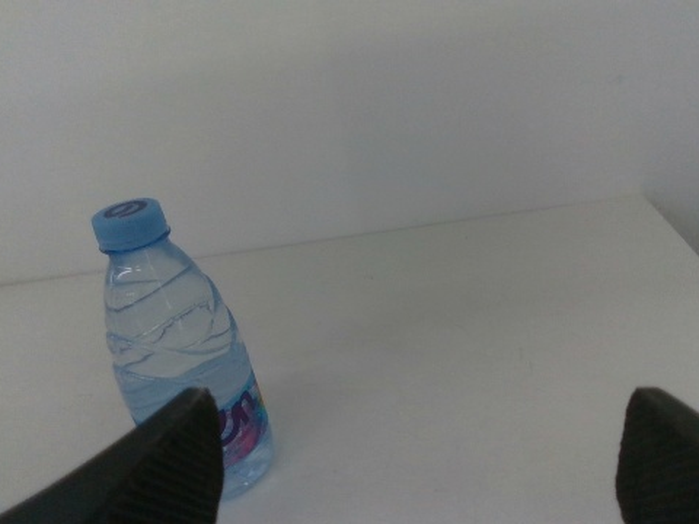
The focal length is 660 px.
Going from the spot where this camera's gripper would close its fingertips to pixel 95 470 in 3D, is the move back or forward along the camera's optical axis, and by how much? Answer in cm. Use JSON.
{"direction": "back", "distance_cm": 3.0}

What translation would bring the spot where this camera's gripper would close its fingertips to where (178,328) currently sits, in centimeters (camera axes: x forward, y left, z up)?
(20.0, 9.4, 0.1)

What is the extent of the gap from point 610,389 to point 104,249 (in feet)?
0.943

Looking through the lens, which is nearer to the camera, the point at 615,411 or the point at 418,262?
the point at 615,411

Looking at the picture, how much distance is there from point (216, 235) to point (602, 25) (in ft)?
1.299

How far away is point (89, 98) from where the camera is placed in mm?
595

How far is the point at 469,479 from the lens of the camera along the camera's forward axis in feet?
1.108

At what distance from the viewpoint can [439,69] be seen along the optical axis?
0.567 meters

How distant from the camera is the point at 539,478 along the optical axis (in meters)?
0.330

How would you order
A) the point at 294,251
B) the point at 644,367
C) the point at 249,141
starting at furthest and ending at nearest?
the point at 294,251, the point at 249,141, the point at 644,367

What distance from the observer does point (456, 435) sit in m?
0.368

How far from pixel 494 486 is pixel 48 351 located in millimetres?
385

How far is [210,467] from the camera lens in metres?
0.113

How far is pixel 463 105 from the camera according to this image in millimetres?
581

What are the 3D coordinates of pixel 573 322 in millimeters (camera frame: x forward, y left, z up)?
(451, -155, -42)

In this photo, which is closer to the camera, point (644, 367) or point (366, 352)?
point (644, 367)

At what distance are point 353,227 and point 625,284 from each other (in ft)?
0.851

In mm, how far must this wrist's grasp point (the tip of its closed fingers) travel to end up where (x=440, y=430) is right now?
268

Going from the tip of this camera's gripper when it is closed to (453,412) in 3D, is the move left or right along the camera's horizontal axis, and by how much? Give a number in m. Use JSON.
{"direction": "right", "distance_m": 0.049}

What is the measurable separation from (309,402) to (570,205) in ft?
1.125

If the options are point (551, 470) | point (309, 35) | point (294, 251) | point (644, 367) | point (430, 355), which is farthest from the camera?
point (294, 251)

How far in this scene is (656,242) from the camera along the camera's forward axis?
21.13 inches

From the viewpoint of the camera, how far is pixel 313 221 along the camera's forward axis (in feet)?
2.094

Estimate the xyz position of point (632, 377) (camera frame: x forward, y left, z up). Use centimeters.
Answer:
(38.8, -16.9, -6.9)

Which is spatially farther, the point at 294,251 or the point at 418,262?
the point at 294,251

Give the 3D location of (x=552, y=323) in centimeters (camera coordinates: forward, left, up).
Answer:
(45.3, -14.2, -4.3)

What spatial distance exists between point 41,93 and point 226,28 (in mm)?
178
